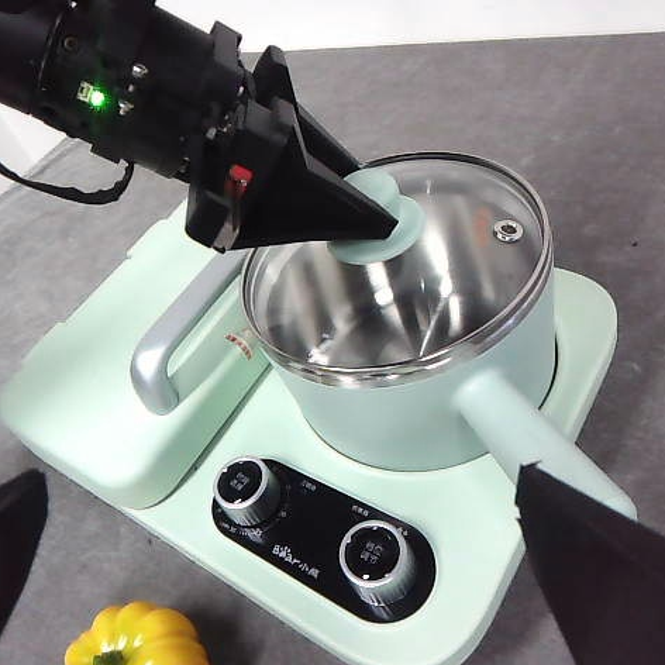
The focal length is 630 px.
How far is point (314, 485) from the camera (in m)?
0.351
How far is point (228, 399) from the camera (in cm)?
39.9
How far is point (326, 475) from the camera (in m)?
0.355
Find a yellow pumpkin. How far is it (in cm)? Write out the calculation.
Location: (135, 640)
Edges: (78, 638), (197, 638)
Size in pixels = 197 - 78 = 119 px
True size ~ 6.6 cm
Depth = focal length * true size / size in pixels = 630 * 6.6 / 119 = 34.9 cm
